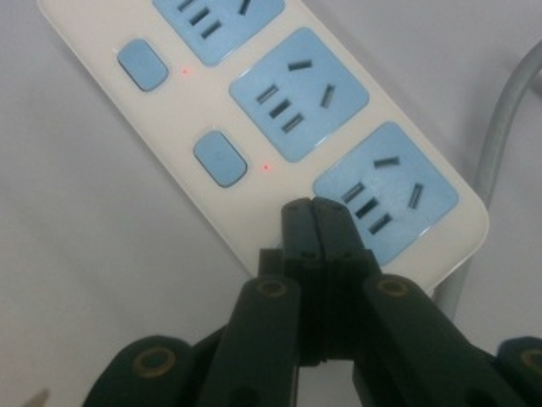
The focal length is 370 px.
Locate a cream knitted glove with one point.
Cream knitted glove not found
